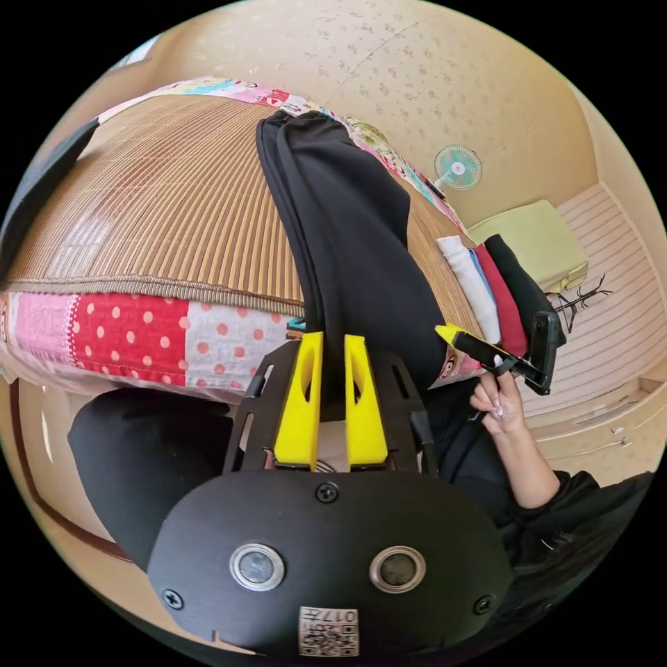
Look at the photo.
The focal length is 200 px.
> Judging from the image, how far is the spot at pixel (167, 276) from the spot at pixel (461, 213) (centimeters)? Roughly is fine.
approximately 270 centimeters
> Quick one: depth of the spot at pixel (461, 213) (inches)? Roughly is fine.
approximately 69 inches
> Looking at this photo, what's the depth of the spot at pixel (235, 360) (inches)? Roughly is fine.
approximately 7 inches
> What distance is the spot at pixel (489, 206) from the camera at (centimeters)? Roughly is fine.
approximately 157 centimeters
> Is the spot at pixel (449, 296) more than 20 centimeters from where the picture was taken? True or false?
true
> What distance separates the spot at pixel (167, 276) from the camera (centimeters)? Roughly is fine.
approximately 13 centimeters
